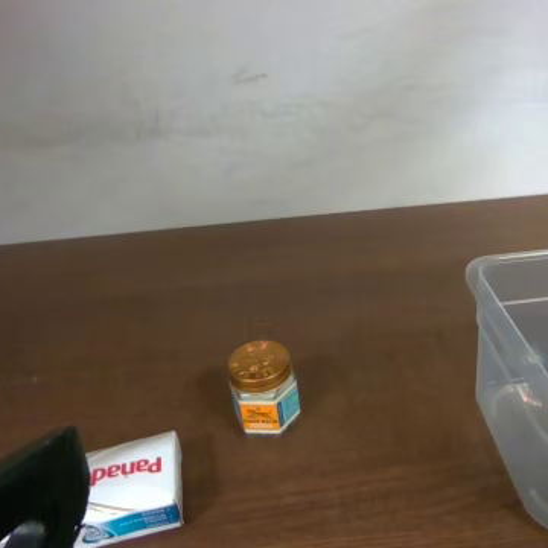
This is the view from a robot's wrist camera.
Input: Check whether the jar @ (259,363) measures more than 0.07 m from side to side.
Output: no
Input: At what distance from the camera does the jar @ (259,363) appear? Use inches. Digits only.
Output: 11.8
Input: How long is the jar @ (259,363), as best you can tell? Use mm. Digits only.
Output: 59
